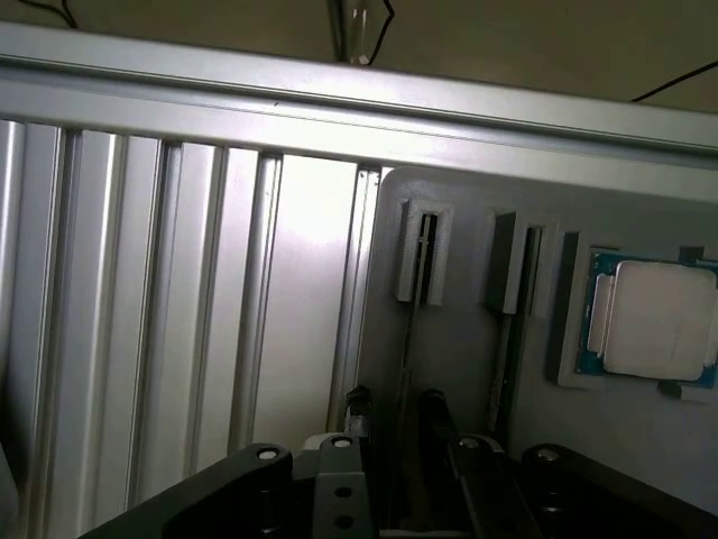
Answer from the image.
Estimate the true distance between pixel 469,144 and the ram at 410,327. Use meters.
0.08 meters
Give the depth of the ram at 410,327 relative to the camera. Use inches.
7 inches
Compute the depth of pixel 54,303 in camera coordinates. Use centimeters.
18 centimeters
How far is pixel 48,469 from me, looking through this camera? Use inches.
7 inches
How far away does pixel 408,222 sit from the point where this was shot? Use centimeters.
16 centimeters
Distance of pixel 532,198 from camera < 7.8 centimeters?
no
